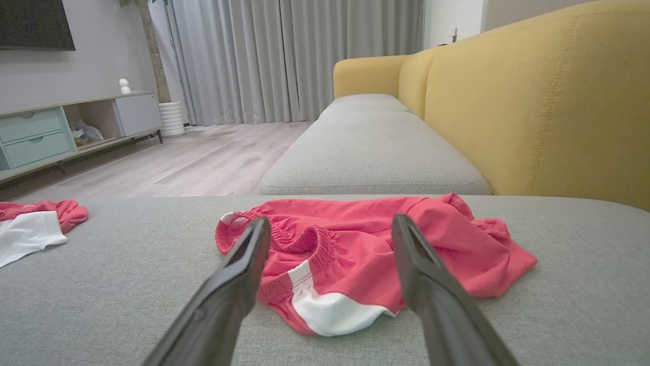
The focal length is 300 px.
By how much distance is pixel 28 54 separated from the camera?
2.122 meters

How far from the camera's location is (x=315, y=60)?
366.2cm

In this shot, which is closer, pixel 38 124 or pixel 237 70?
pixel 38 124

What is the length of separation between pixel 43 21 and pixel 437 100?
277.8cm

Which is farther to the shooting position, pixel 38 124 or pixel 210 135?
pixel 210 135

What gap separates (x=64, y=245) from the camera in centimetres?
39.6

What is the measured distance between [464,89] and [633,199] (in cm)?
53.9

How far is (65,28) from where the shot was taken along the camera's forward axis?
2314mm

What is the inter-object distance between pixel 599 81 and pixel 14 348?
85.0 centimetres

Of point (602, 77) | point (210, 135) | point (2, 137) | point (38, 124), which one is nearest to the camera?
point (602, 77)

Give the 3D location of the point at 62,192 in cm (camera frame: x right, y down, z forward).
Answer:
(-163.4, 5.5, 182.3)

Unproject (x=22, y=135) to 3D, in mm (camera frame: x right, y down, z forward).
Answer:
(-1840, -290, 1775)

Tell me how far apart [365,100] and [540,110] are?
166.0 centimetres

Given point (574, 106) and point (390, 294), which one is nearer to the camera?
point (390, 294)

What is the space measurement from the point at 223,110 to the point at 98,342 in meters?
4.047

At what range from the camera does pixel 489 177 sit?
0.720 meters

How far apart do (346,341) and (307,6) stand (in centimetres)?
389.3

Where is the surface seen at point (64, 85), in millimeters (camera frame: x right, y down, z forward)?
(-2100, -788, 2402)

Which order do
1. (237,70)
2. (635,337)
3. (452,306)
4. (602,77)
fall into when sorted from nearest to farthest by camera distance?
(452,306) < (635,337) < (602,77) < (237,70)

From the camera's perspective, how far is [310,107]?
3.849m

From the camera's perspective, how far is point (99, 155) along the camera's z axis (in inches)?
106.85

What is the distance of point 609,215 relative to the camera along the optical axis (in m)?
0.404

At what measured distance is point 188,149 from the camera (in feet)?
8.853
